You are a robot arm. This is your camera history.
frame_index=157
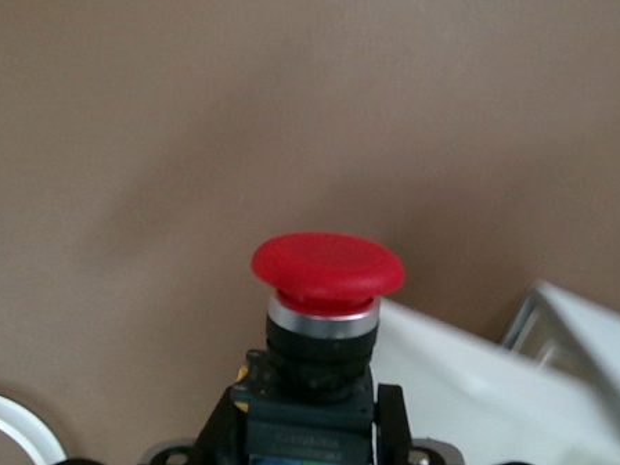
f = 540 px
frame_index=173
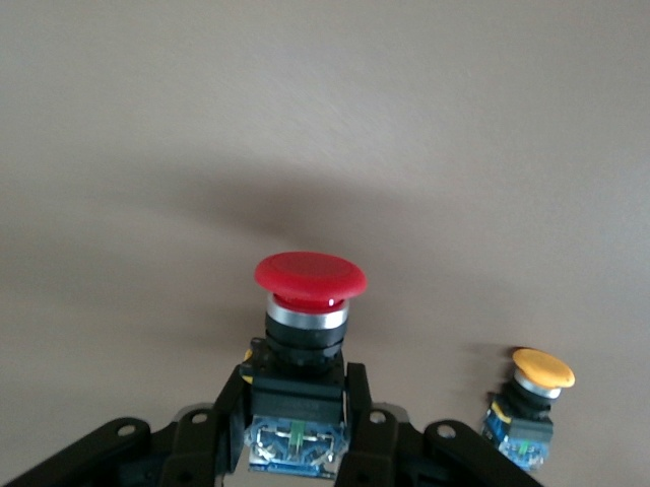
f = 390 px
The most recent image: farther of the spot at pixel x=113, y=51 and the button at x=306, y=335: The spot at pixel x=113, y=51
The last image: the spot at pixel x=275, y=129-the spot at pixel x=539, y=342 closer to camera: The spot at pixel x=275, y=129
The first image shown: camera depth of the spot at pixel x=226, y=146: 401 mm
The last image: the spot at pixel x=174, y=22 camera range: 224 mm
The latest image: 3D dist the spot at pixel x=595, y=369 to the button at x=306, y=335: 264 mm
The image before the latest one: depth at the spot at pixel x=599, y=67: 348 mm
